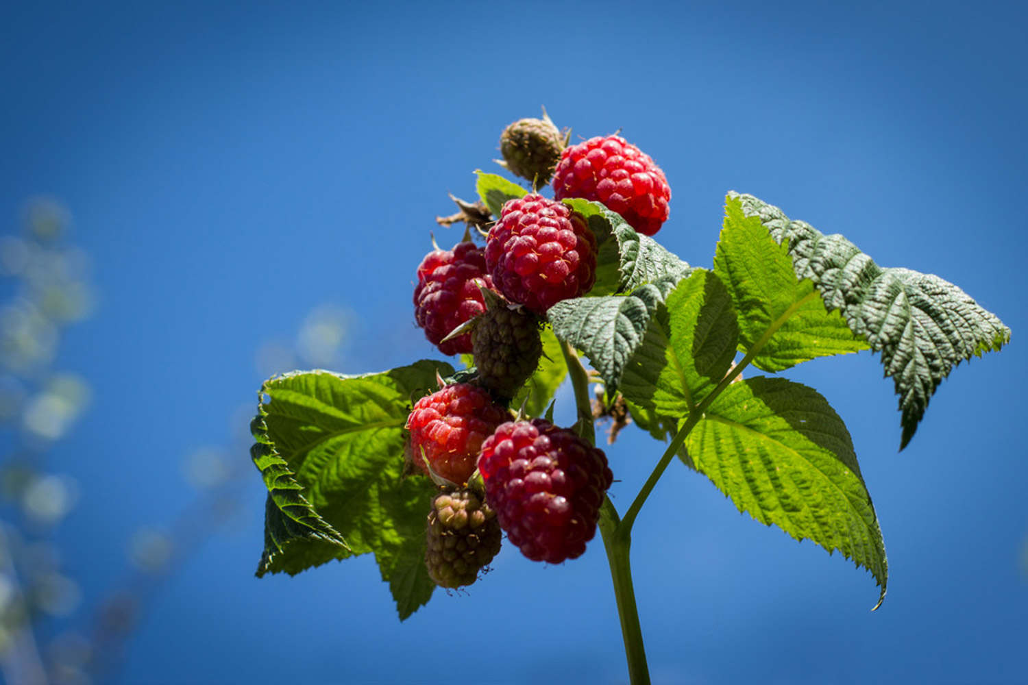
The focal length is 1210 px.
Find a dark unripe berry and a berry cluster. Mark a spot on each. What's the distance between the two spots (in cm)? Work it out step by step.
Dark unripe berry: at (460, 538), depth ≈ 17.7 cm
Berry cluster: at (508, 354), depth ≈ 18.1 cm
Gap across the image ≈ 2.8 cm
Depth gap = 18.1 - 17.7 = 0.4 cm
Distance = √(gap across the image² + depth gap²) = √(2.8² + 0.4²) = 2.8 cm
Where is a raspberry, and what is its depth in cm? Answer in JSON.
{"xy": [544, 487], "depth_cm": 16.4}
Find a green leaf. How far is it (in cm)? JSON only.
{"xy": [888, 308], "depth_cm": 16.8}
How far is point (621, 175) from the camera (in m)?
0.20
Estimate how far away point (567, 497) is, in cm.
16.5
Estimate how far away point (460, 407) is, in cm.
18.5
